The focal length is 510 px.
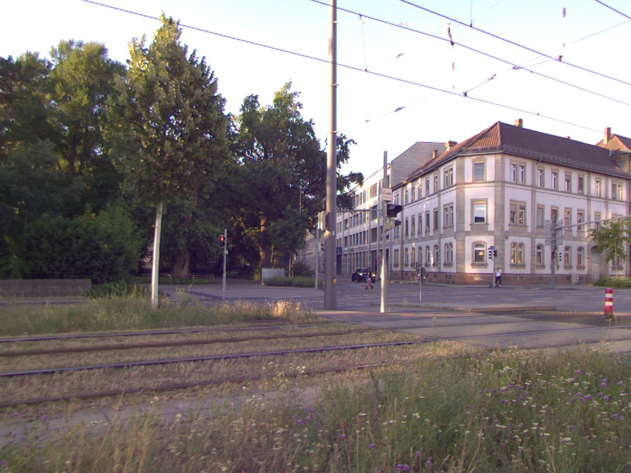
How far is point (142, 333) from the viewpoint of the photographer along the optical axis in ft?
30.7

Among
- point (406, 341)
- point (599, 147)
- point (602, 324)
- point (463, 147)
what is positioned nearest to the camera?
point (406, 341)

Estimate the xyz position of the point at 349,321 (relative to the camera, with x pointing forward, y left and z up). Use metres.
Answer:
(11.43, -0.77, -1.86)

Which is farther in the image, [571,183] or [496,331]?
[571,183]

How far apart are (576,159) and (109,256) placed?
50251mm

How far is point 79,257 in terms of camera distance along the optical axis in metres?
23.0

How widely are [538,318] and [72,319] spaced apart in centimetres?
1117

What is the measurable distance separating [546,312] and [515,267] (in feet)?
119

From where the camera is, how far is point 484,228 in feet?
157

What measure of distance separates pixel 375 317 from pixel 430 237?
4511cm

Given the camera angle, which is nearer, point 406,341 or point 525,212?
point 406,341

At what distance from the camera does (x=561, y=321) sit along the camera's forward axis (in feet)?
41.1

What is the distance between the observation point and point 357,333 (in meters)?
9.78

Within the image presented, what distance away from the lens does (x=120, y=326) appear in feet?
33.7

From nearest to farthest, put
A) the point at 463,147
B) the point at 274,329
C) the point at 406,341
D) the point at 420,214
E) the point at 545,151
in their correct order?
the point at 406,341 < the point at 274,329 < the point at 463,147 < the point at 545,151 < the point at 420,214

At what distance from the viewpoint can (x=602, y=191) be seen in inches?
2289

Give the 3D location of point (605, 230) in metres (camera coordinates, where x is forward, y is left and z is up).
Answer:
(50.99, -28.89, 0.55)

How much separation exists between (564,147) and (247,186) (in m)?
35.6

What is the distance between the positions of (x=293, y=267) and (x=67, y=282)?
22.2 metres

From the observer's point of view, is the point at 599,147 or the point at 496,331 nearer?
the point at 496,331

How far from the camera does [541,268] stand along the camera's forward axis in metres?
51.4

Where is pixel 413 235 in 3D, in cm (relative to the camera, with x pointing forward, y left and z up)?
(6186, -1190, 10)

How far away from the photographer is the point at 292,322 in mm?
11196
